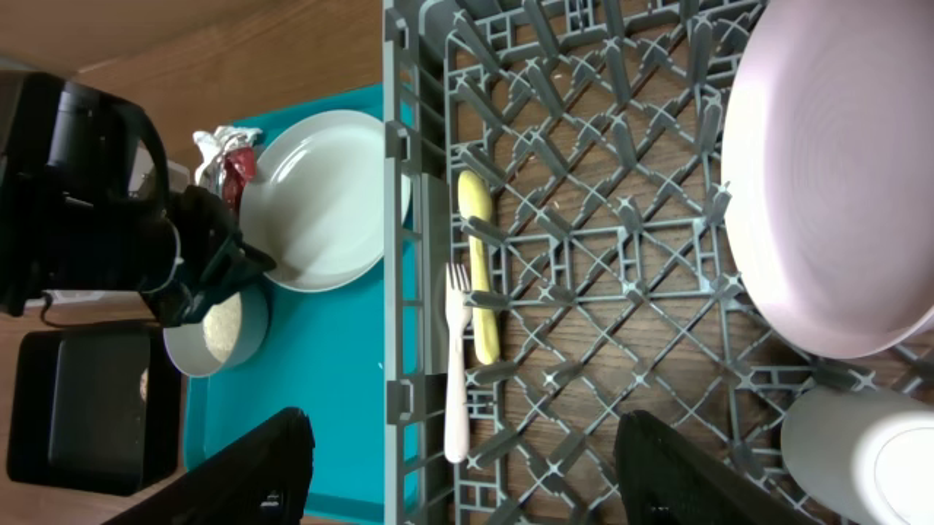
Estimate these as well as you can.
[request] How big is the sideways gap from the hand to the white fork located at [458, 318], and which way? Reply in plain English.
[reply] Estimate: 0.005 meters to the left.
[request] Please report the left/right offset of the yellow utensil from the gripper. Reply in plain English.
[reply] Best guess: 0.008 meters to the right.
[request] What's the along-axis gap between the gripper tips and the yellow utensil? Reply in plain English.
[reply] 0.299 meters or so.
[request] Please report the distance between the lens and the white fork. Reply in plain English.
[reply] It's roughly 0.380 meters from the lens.
